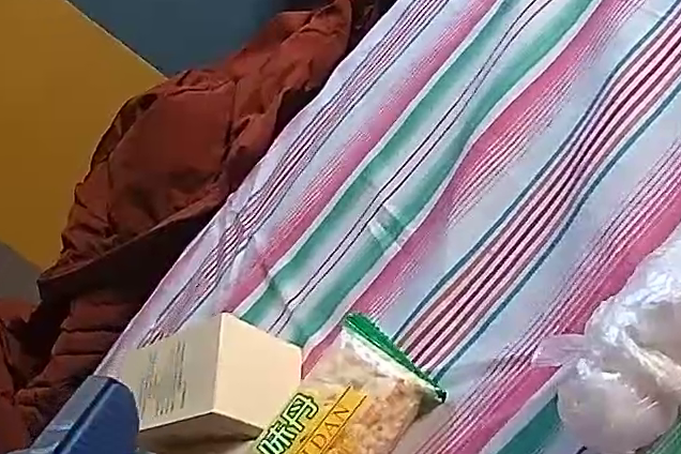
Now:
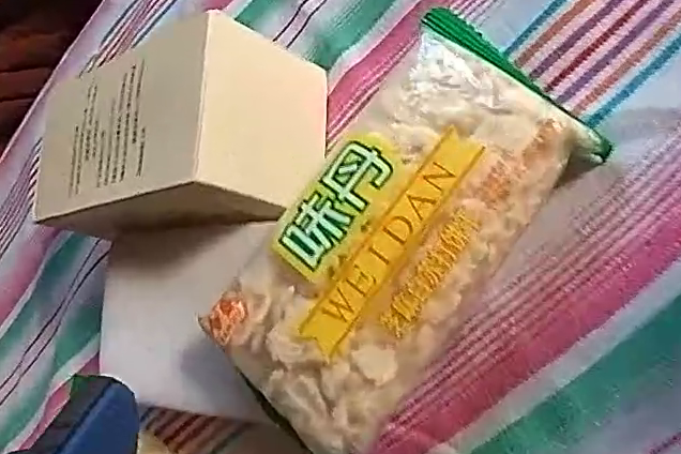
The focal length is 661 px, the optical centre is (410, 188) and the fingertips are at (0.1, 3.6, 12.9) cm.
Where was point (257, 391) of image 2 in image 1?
out of view
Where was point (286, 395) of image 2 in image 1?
out of view
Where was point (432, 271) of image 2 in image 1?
out of view
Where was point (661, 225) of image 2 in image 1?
[473, 431]
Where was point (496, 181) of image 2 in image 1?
[371, 414]
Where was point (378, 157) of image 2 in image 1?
[311, 402]
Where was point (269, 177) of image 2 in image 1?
[259, 411]
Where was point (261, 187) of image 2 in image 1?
[253, 417]
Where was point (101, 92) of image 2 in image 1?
[158, 359]
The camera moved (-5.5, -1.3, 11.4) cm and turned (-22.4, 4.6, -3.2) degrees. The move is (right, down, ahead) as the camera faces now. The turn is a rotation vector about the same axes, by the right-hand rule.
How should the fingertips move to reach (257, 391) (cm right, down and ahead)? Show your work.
In image 1: out of view, so can't triangulate
Depth by eye ≈ 15.3 cm
Right of the camera ≈ -3.7 cm
Down from the camera ≈ 4.9 cm
Offset = (right, down, depth) - fingertips = (-3.7, 4.9, 15.3) - (0.1, 3.6, 12.9) = (-3.8, 1.3, 2.4) cm
If I closed now, would that point be between the fingertips? no
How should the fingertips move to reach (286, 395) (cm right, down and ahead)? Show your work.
In image 1: out of view, so can't triangulate
Depth by eye ≈ 14.4 cm
Right of the camera ≈ -2.8 cm
Down from the camera ≈ 4.7 cm
Offset = (right, down, depth) - fingertips = (-2.8, 4.7, 14.4) - (0.1, 3.6, 12.9) = (-2.9, 1.1, 1.5) cm
If I closed now, would that point be between the fingertips? maybe
